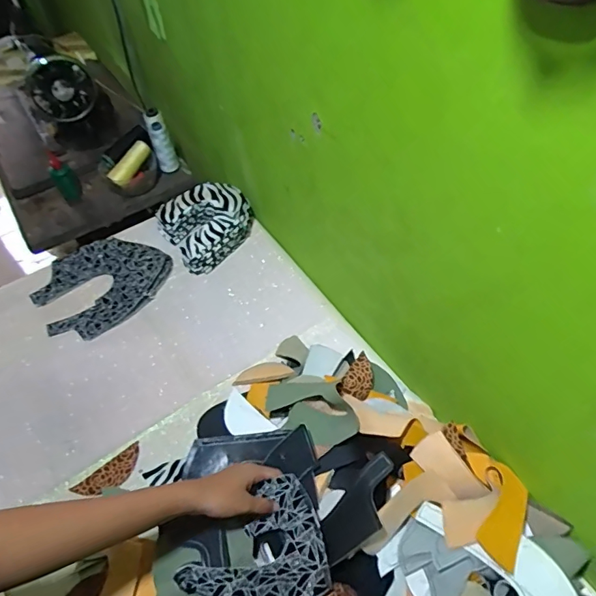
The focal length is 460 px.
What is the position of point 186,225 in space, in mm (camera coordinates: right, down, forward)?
(-223, -144, 929)

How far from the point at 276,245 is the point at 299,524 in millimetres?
544

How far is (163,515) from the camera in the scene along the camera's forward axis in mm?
486

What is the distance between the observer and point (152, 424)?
2.318 feet

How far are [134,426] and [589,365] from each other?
1.977 ft

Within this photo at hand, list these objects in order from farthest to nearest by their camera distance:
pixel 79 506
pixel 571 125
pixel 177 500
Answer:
pixel 177 500 > pixel 79 506 > pixel 571 125

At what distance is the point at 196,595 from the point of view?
1.788 ft

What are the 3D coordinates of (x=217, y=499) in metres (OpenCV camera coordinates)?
(-0.091, 0.228, 0.525)

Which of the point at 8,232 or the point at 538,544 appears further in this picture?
the point at 8,232

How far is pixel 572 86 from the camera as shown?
0.295 meters

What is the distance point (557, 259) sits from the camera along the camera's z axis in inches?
14.49

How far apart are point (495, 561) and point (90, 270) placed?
78.5cm

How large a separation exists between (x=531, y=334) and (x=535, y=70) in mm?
236

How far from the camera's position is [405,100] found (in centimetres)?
45.6

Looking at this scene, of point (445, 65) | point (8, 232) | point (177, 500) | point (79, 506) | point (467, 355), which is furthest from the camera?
point (8, 232)

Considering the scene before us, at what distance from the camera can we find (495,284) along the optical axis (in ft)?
1.483

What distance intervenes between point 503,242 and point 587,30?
0.582 feet

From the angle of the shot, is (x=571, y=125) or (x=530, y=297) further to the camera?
(x=530, y=297)

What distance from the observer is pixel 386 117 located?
48.9 centimetres

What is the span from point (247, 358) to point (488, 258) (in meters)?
0.445

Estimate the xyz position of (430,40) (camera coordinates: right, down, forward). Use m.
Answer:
(0.111, -0.215, 0.387)

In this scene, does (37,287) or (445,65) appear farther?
(37,287)

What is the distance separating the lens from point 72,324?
32.28 inches
